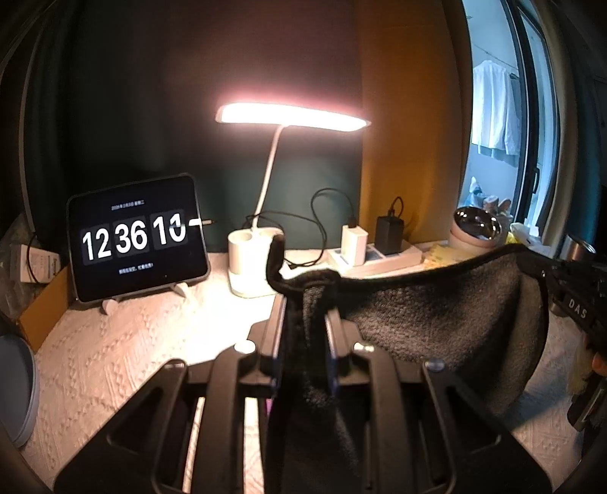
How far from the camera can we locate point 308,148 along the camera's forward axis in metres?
0.362

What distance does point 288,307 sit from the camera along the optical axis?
12.3 centimetres

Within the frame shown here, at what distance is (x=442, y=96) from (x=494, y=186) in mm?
1944

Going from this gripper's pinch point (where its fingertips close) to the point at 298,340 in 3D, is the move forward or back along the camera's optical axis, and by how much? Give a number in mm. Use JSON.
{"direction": "back", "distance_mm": 20}

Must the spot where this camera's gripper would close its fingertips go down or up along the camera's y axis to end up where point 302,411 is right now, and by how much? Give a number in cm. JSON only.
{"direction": "down", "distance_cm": 4.6}

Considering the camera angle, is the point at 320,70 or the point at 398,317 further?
the point at 320,70

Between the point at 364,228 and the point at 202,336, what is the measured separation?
37.0 centimetres

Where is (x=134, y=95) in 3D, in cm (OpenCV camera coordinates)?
(-28.6, -25.7, 25.4)

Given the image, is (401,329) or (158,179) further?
(158,179)

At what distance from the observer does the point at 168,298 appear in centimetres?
31.6

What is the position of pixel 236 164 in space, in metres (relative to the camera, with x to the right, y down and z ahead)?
(-0.111, -0.138, 0.367)

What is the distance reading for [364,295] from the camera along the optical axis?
0.141 m

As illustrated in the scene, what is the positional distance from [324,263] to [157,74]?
1.537 ft

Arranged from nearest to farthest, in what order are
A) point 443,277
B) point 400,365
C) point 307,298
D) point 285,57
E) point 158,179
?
point 400,365 → point 307,298 → point 443,277 → point 285,57 → point 158,179

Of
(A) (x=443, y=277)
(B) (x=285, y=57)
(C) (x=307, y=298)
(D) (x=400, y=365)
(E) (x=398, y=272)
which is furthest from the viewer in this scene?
(E) (x=398, y=272)

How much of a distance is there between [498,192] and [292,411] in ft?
7.679

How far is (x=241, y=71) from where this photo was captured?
285mm

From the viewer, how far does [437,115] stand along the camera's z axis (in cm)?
33.7

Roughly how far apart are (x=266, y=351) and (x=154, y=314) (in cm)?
29.3

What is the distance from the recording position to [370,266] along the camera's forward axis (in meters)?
0.398

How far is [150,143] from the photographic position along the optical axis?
1.010ft

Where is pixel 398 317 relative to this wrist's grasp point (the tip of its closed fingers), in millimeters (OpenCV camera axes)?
(61, 10, 1)

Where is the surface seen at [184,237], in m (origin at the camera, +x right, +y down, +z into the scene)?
(-0.191, -0.014, 0.344)

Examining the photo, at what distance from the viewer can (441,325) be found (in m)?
0.129

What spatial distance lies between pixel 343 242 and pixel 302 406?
0.327 metres

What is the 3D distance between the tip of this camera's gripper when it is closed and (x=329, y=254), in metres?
0.307

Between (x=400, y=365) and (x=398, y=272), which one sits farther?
(x=398, y=272)
